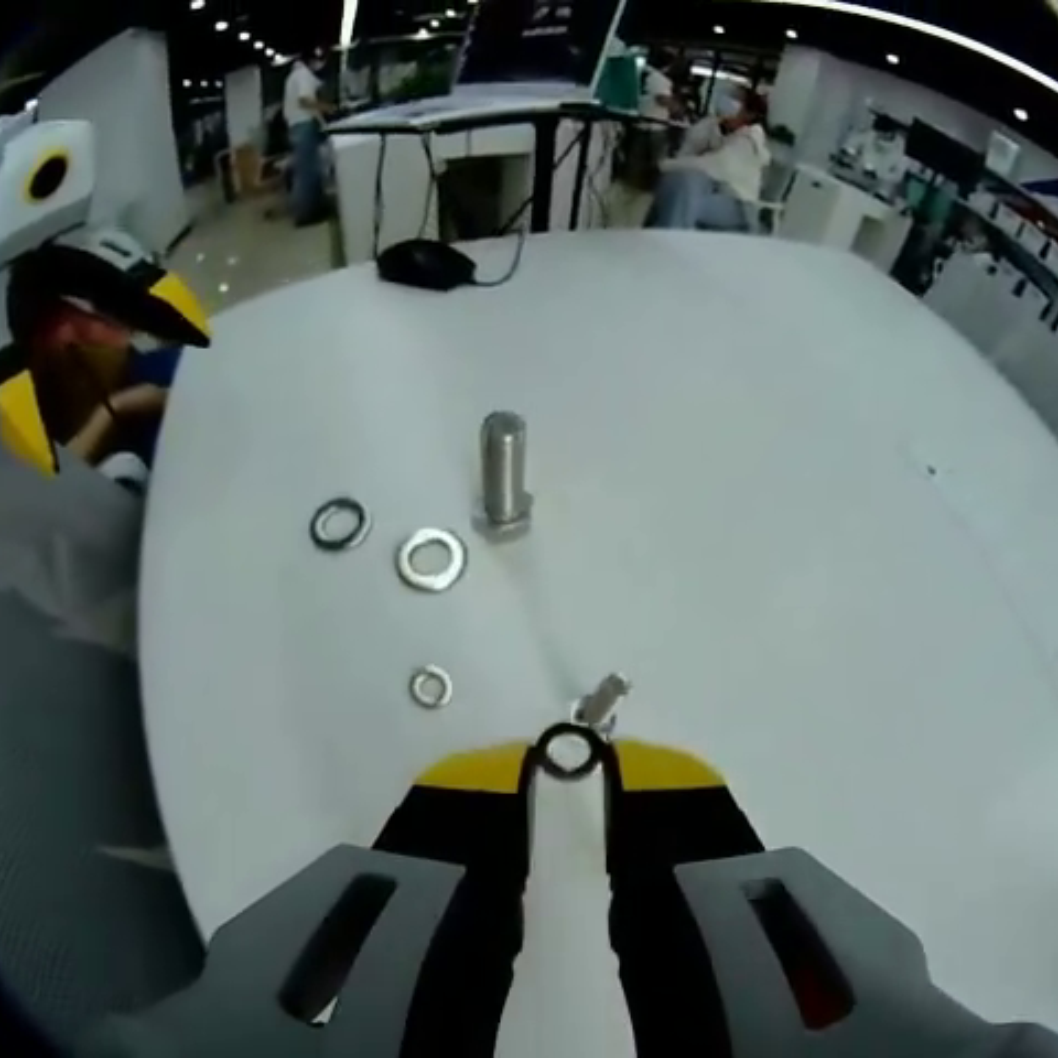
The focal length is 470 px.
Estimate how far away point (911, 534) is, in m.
0.271
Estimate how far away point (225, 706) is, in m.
0.175
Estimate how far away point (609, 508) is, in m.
0.258
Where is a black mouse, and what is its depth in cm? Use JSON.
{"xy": [415, 263], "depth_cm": 38.3}
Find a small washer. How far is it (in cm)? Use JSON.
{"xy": [430, 583], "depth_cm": 22.1}
